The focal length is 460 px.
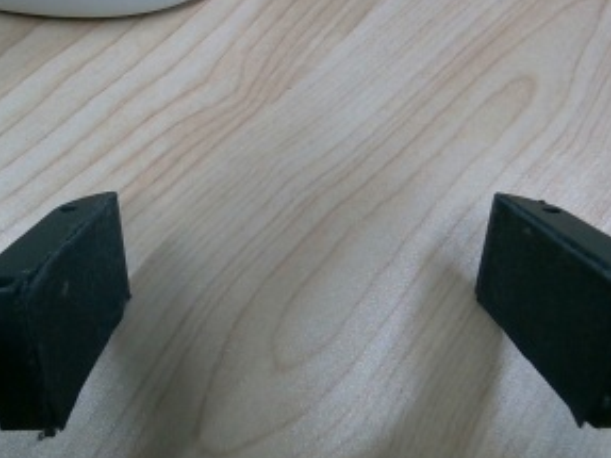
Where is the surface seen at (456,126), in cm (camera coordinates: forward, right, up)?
(12.4, 3.9, 2.7)

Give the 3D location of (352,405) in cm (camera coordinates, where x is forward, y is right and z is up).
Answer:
(9.3, 0.9, -3.5)

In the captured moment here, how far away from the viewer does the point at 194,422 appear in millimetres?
89

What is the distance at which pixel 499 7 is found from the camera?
145mm

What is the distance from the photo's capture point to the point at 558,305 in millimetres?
60

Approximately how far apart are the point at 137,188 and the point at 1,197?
3.3 centimetres

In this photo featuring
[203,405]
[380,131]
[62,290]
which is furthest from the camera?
[380,131]

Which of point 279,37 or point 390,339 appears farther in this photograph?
point 279,37

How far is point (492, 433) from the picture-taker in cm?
9.3

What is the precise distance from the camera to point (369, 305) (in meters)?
0.102

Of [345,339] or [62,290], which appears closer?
[62,290]

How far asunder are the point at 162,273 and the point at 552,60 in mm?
123

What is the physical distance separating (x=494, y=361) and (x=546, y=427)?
0.59 inches

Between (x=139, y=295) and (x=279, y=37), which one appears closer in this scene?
(x=139, y=295)

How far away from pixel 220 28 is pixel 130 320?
87 millimetres

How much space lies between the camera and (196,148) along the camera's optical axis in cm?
11.6

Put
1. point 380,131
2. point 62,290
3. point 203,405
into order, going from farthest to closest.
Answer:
1. point 380,131
2. point 203,405
3. point 62,290

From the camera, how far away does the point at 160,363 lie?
0.093 metres

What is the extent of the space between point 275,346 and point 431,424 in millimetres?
34

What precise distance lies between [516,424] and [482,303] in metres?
0.025

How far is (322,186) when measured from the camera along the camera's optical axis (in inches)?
4.48

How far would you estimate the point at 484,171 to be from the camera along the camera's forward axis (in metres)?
0.119

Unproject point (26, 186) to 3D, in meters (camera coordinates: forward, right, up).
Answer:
(0.108, -0.068, 0.010)
